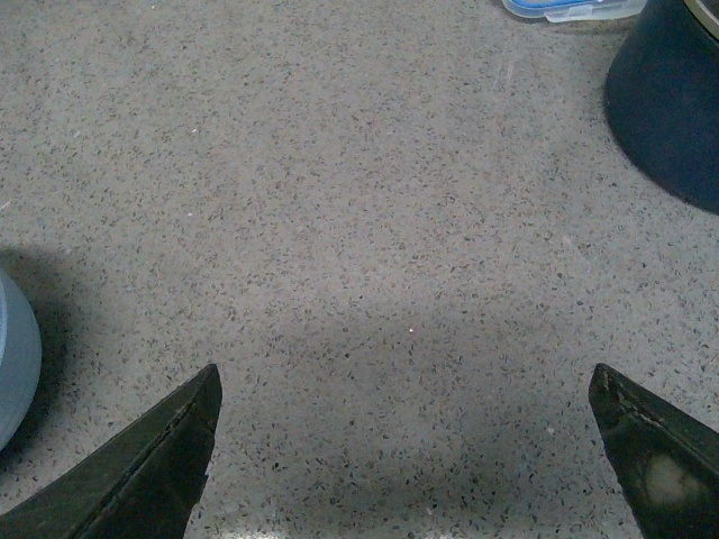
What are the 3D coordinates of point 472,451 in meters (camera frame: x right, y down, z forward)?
(0.051, 0.081, 0.203)

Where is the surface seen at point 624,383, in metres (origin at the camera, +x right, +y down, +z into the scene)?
(0.054, 0.022, 0.090)

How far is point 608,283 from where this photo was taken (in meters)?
0.23

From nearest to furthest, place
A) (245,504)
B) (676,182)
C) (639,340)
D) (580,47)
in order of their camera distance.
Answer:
1. (245,504)
2. (639,340)
3. (676,182)
4. (580,47)

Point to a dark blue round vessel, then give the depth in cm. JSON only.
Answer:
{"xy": [673, 101], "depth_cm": 22.4}

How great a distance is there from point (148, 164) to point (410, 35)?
0.646 feet

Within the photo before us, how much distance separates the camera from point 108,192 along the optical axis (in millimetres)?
270

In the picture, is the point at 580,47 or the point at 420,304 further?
the point at 580,47

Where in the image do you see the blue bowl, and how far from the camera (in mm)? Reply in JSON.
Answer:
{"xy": [14, 359], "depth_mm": 179}

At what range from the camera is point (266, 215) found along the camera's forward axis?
10.20 inches

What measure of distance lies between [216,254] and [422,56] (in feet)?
0.63

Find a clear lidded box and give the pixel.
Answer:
[567, 10]

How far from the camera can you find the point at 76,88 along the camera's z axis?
30.9 cm

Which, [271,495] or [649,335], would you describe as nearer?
[271,495]

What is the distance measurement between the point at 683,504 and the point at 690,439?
1.0cm

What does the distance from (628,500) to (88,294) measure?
257 millimetres

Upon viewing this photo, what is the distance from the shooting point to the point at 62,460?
20.8cm

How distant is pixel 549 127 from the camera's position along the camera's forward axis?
27.5 centimetres

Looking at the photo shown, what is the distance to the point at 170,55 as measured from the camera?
31.9 centimetres

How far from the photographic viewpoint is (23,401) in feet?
0.61
